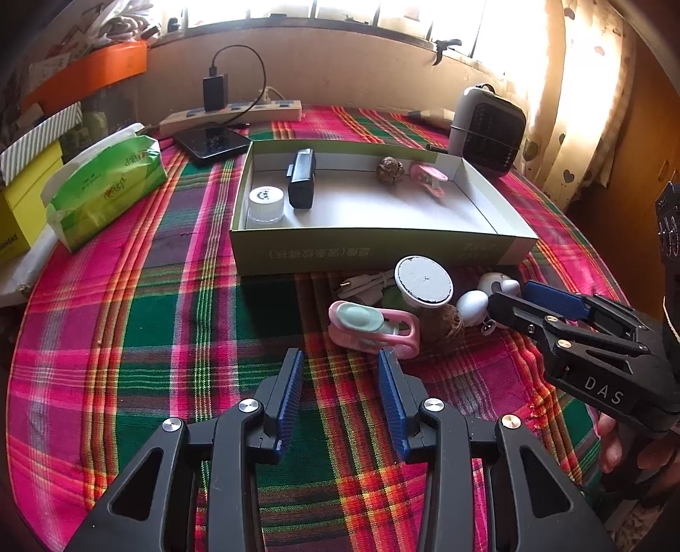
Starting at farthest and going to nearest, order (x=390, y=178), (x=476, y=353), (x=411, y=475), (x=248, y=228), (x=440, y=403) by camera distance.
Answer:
(x=390, y=178) > (x=248, y=228) > (x=476, y=353) > (x=411, y=475) > (x=440, y=403)

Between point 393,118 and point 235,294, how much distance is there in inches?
21.20

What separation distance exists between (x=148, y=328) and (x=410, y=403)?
5.73 inches

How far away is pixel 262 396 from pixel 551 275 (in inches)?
11.19

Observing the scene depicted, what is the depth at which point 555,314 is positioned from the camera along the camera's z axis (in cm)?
10.4

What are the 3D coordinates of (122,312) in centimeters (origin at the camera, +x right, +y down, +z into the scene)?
(-14.1, 1.5, 12.7)

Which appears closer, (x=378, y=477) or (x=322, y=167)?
(x=378, y=477)

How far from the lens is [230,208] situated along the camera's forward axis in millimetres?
198

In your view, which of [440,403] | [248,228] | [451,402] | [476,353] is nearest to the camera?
[440,403]

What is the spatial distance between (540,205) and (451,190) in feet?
0.722

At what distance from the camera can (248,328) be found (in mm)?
137

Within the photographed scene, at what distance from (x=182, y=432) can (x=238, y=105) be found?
0.491 meters

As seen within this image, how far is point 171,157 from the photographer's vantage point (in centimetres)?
26.1

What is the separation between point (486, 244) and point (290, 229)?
0.461ft

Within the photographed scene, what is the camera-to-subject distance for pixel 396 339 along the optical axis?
0.122m

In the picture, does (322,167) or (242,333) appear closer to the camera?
(242,333)

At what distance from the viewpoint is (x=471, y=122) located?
275 mm

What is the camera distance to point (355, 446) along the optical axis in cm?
10.6

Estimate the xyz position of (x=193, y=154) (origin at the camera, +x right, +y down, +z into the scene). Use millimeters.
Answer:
(-175, -161, 248)

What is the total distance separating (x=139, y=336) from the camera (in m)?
0.120

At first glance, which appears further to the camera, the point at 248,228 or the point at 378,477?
the point at 248,228

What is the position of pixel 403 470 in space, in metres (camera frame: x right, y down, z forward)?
(0.030, 0.085, 0.100)

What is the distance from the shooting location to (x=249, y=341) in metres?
0.132
